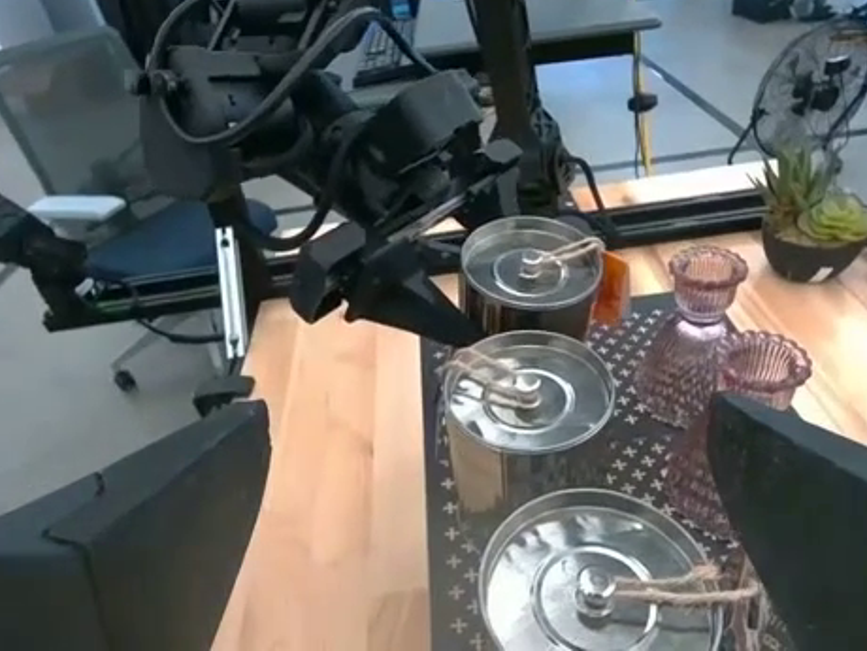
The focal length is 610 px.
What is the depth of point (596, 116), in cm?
353.4
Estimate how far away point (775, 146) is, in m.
2.71
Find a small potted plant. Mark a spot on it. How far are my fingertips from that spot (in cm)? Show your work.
Where the fingertips would meet: pixel (495, 418), depth: about 10.9 cm
Small potted plant: pixel (820, 225), depth: about 62.9 cm
Forward = object depth - fingertip depth = 62.9 - 10.9 = 52.0 cm
Right of the fingertips: about 38.9 cm
Down from the fingertips: about -11.1 cm
Total distance = sqrt(forward^2 + right^2 + down^2) = sqrt(52.0^2 + 38.9^2 + (-11.1)^2) = 65.9 cm
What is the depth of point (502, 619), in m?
0.20
